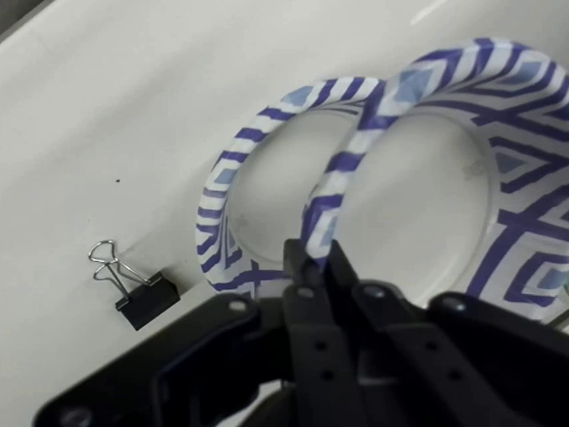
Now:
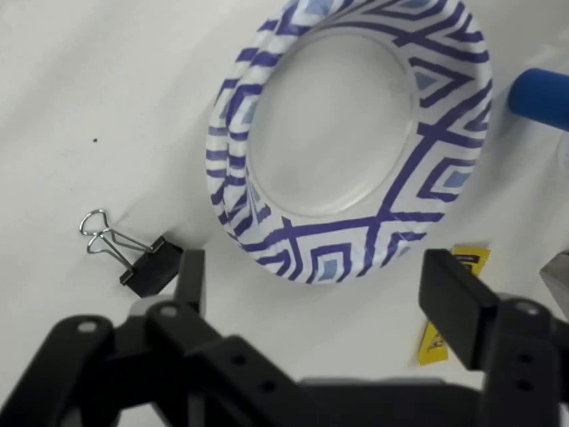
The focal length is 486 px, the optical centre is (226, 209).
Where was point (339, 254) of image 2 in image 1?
hidden
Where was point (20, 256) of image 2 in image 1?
[30, 271]
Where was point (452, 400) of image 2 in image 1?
on the gripper
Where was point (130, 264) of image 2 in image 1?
[127, 292]
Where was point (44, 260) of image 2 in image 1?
[50, 277]
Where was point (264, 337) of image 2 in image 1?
hidden
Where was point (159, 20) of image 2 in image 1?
[193, 90]
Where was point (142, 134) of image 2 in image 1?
[159, 182]
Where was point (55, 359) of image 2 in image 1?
on the gripper
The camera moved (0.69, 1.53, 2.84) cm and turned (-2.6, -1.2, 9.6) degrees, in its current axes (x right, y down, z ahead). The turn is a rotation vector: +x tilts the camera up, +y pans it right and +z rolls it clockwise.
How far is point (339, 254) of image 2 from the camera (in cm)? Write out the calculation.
Same point in image 1: hidden, so can't triangulate
Depth ≈ 28.1 cm
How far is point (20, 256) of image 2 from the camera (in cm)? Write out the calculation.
Same point in image 1: (30, 271)
Lens distortion: small
With the camera's turn undone = (30, 271) rotated by (2.6, 1.2, -9.6) degrees = (54, 279)
Disparity in x = 54 − 20 = 34 px
Pixels from centre = 54 − 226 = -172 px
Depth = (focal length × move right − pixels from centre × move ahead) ÷ disparity = (486 × 0.69 − (-172) × 2.84) ÷ 34 = (335.34 − (-488.48)) ÷ 34 = 823.82 ÷ 34 = 24.2 cm
